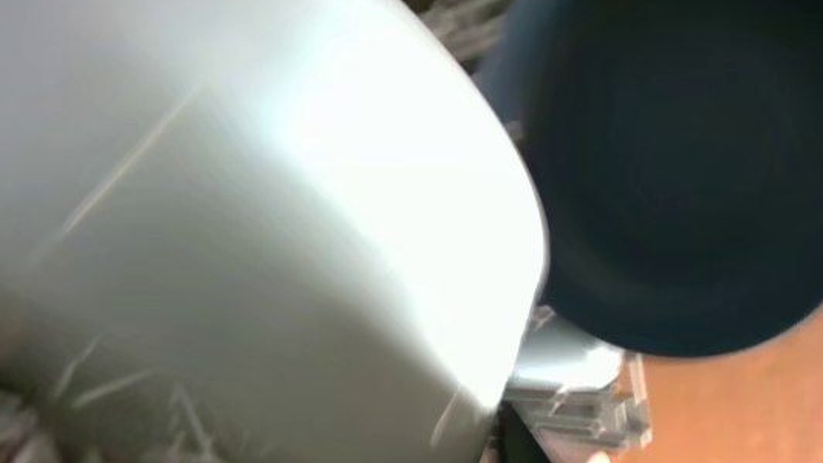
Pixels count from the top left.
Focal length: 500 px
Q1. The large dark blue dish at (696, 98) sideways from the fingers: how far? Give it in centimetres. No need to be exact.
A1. right: 12 cm

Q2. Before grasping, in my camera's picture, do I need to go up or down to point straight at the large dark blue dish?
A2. up

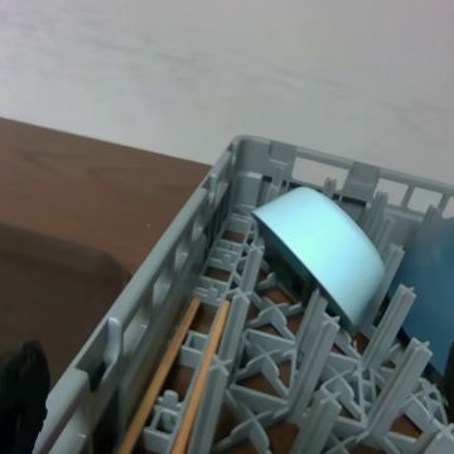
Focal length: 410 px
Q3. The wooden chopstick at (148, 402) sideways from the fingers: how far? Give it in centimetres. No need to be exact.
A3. left: 6 cm

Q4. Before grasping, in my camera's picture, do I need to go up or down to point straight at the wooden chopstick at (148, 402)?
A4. down

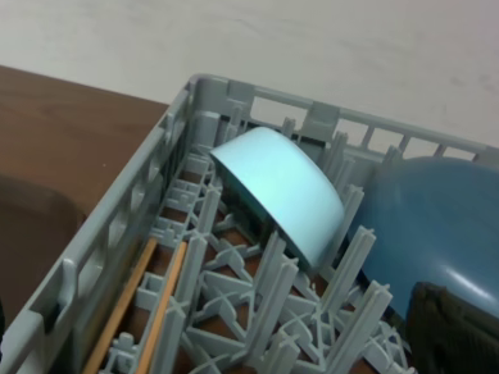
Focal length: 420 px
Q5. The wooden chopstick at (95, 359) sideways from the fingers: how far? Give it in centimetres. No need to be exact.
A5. left: 6 cm

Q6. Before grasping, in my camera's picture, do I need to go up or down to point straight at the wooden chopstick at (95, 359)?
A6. down

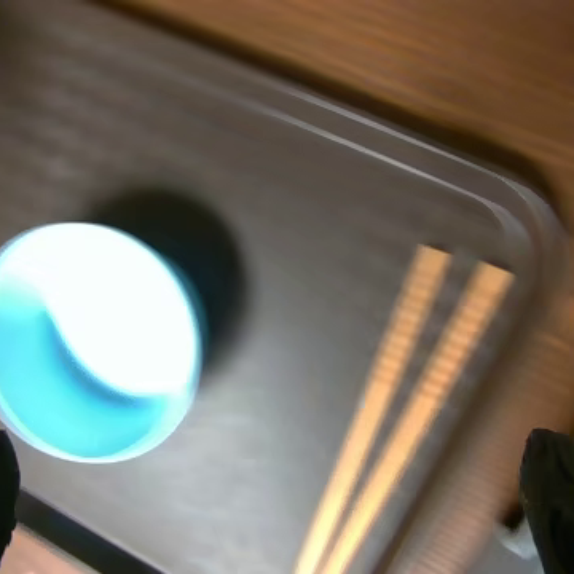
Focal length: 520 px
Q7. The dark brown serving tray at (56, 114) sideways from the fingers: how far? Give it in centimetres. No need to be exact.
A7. left: 12 cm

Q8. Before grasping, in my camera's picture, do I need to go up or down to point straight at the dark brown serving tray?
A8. up

